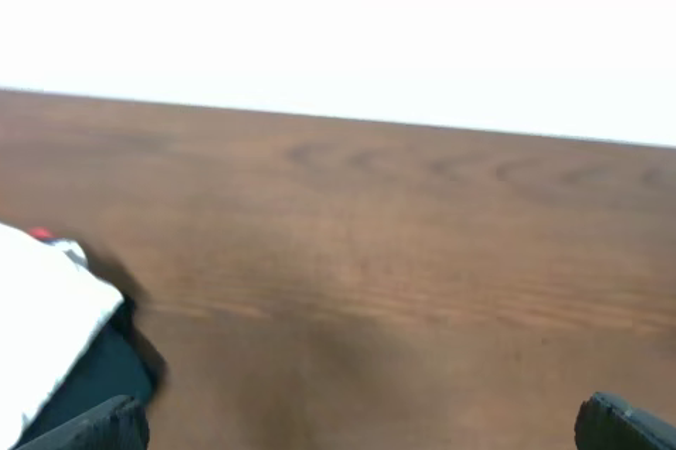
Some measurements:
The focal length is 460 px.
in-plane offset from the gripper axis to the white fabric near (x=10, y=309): 25.4 centimeters to the left / 10.6 centimeters down.
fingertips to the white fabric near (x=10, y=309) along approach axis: 20.5 centimeters.
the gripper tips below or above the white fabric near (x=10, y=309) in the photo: Below.
